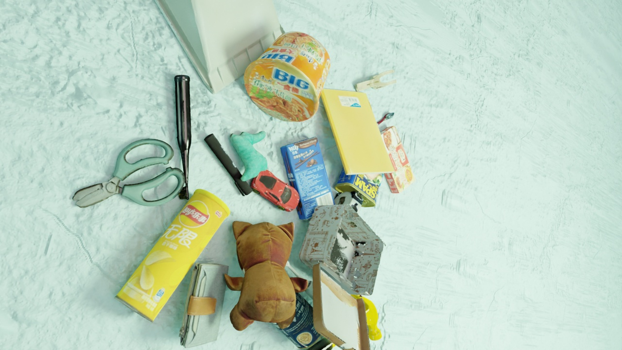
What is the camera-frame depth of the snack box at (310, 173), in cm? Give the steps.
Edges: (289, 143), (309, 218)
Physical span across the line of sight ~ 16.1 cm
Apparent span = sqrt((309 - 289)**2 + (218 - 143)**2) = 78 px
Focal length ~ 450 px
Distance from the camera = focal length * physical span / apparent span = 450 * 16.1 / 78 = 92.9 cm
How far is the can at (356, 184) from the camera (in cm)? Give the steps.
Edges: (335, 184), (378, 192)
Physical span across the line of sight ~ 9.7 cm
Apparent span = sqrt((378 - 335)**2 + (192 - 184)**2) = 44 px
Distance from the camera = focal length * physical span / apparent span = 450 * 9.7 / 44 = 99.2 cm
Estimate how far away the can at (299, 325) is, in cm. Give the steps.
Edges: (296, 293), (307, 349)
Physical span across the line of sight ~ 10.8 cm
Apparent span = sqrt((307 - 296)**2 + (349 - 293)**2) = 57 px
Distance from the camera = focal length * physical span / apparent span = 450 * 10.8 / 57 = 85.3 cm
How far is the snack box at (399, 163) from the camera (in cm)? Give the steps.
Edges: (383, 130), (404, 189)
Physical span across the line of sight ~ 15.5 cm
Apparent span = sqrt((404 - 383)**2 + (189 - 130)**2) = 63 px
Distance from the camera = focal length * physical span / apparent span = 450 * 15.5 / 63 = 110.7 cm
